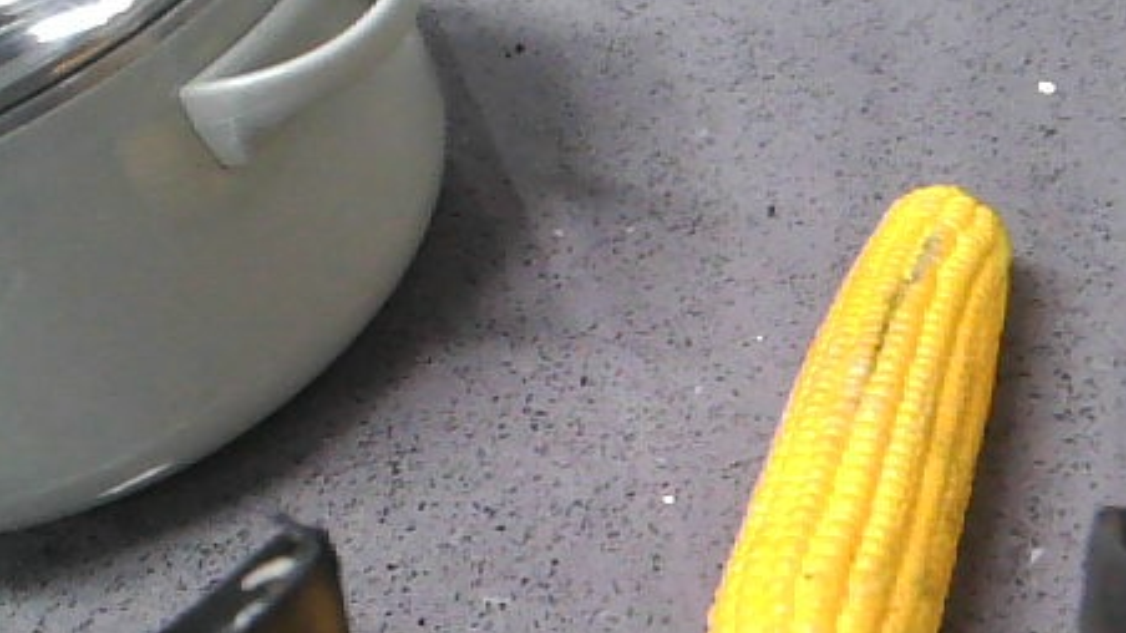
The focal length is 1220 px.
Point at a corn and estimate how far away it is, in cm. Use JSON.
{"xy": [875, 459], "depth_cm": 27.5}
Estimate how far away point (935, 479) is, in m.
0.279
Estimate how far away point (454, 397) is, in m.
0.372
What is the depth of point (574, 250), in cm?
40.9
